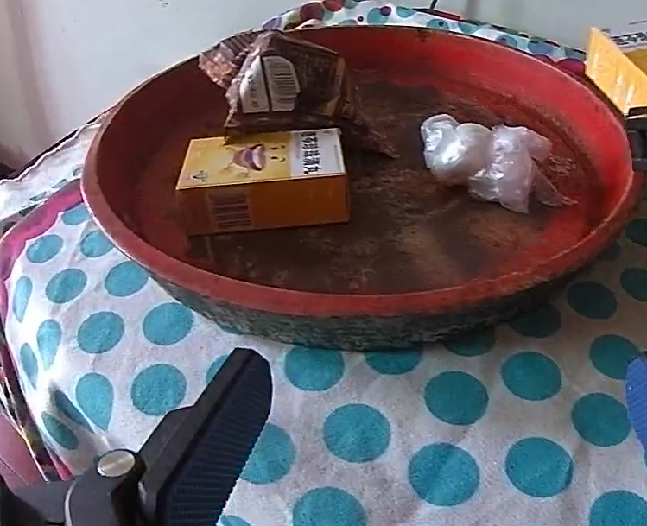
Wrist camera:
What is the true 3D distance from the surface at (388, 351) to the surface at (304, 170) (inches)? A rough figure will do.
4

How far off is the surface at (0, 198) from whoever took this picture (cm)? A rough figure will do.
58

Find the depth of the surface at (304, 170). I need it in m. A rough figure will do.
0.26

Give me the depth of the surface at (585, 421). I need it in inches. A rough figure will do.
7

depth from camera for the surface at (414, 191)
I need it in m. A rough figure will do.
0.30

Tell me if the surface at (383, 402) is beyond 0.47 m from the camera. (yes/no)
No

